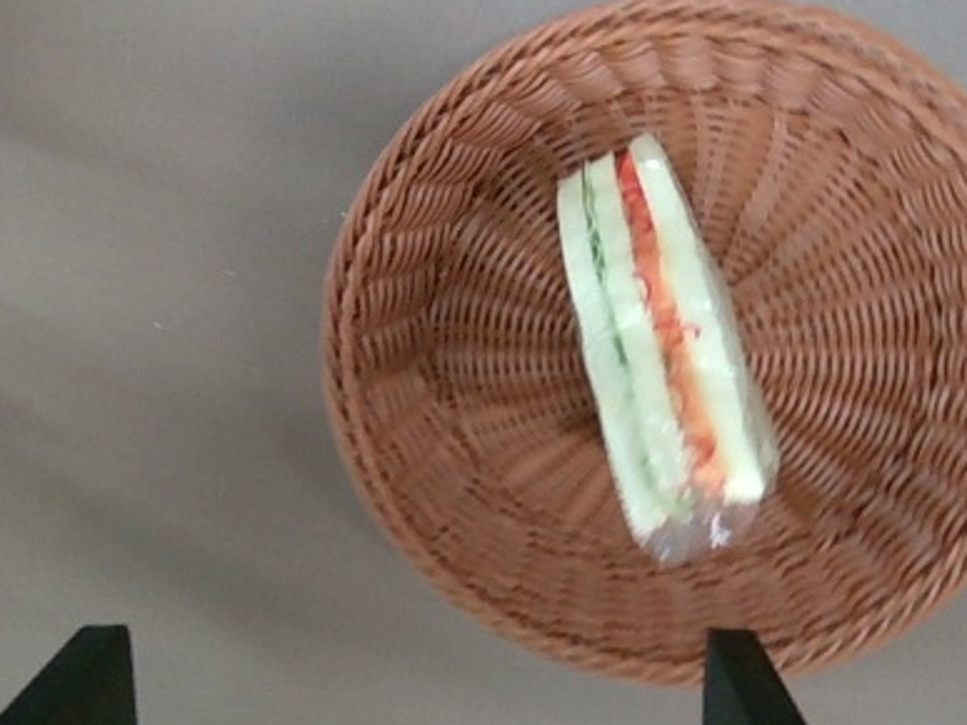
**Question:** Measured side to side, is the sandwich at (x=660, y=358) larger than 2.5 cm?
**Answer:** yep

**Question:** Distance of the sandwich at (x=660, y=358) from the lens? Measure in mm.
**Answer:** 342 mm

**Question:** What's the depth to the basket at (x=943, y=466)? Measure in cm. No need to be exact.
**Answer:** 40 cm

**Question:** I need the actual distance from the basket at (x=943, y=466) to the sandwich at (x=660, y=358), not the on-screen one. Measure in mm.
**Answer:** 151 mm

